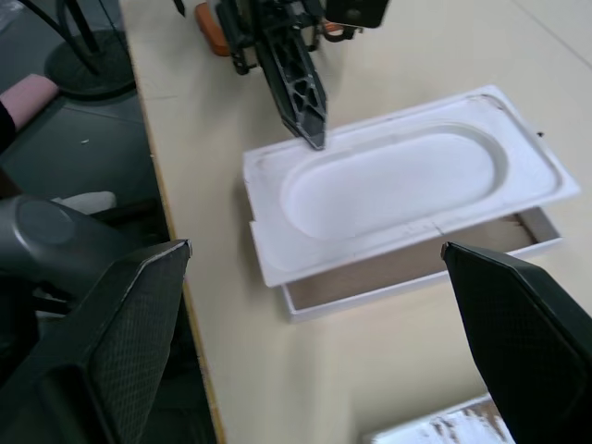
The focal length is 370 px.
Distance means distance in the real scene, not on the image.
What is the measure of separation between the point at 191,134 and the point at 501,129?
22.9cm

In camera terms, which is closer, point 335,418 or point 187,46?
point 335,418

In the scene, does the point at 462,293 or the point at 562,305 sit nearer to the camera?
the point at 562,305

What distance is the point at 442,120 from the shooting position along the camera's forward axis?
0.729 ft

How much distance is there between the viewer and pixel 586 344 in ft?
0.185

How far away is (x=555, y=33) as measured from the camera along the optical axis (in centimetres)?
37.4

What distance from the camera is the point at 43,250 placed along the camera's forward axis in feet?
1.179

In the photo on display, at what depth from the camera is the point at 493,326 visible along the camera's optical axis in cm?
7.7

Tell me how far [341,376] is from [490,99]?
19.3cm

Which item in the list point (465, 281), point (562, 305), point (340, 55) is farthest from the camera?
point (340, 55)

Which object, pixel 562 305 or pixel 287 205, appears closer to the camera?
pixel 562 305

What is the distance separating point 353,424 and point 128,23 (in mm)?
434

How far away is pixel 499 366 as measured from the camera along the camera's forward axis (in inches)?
2.95

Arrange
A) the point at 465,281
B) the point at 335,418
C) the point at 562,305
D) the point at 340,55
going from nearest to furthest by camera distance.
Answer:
the point at 562,305
the point at 465,281
the point at 335,418
the point at 340,55

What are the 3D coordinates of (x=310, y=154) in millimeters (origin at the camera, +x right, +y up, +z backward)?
(12, 40, -222)

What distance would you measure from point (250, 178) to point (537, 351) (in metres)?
0.182

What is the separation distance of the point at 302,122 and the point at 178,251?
13.3 cm

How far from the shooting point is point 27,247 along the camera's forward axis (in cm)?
34.8

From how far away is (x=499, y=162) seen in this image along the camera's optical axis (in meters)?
0.214

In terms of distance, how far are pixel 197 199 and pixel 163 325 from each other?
7.82 inches

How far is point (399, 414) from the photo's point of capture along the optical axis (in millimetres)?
196

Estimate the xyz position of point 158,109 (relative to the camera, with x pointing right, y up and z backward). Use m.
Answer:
(-0.118, 0.100, -0.325)

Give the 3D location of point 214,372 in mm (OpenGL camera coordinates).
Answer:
(-45, -88, -212)
